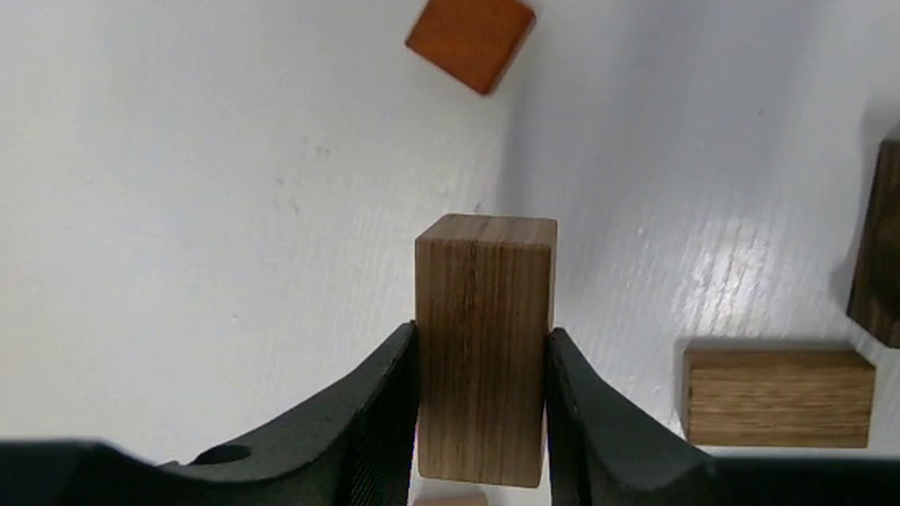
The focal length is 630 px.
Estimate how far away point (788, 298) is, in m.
0.211
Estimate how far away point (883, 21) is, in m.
0.188
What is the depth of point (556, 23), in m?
0.199
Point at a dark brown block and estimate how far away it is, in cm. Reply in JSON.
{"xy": [473, 28], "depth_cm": 18.8}
